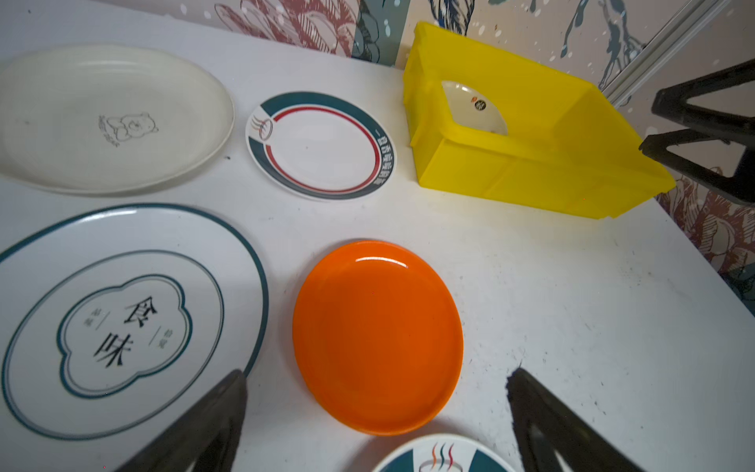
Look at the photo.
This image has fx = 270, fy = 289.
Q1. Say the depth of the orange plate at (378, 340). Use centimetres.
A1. 23.7 centimetres

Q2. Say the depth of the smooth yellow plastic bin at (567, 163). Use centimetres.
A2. 32.1 centimetres

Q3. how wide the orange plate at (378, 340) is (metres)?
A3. 0.150 metres

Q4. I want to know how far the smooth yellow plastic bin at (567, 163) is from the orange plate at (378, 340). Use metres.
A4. 0.295 metres

